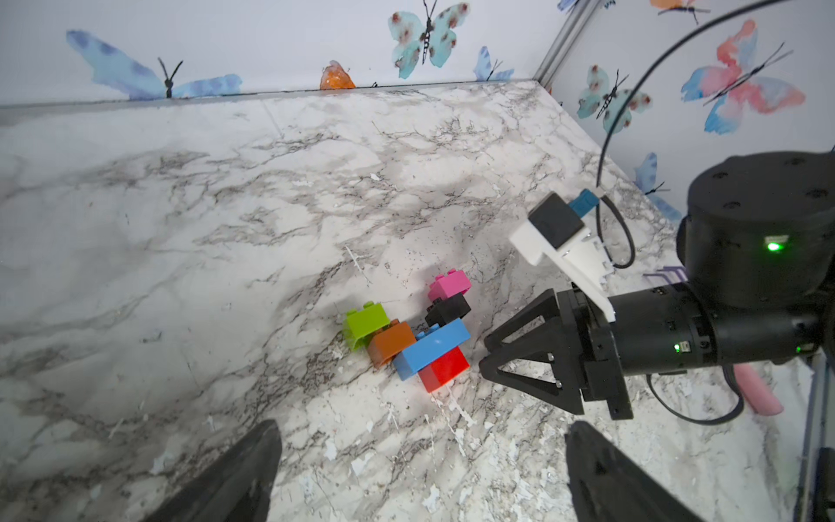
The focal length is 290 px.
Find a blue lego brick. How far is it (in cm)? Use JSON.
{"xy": [445, 338], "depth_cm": 24.8}
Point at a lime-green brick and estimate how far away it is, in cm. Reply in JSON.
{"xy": [363, 321], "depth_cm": 23.7}
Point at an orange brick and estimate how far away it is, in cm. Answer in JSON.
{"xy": [395, 338], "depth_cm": 23.8}
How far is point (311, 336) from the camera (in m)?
0.248
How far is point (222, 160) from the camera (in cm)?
29.8
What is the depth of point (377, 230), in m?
0.321
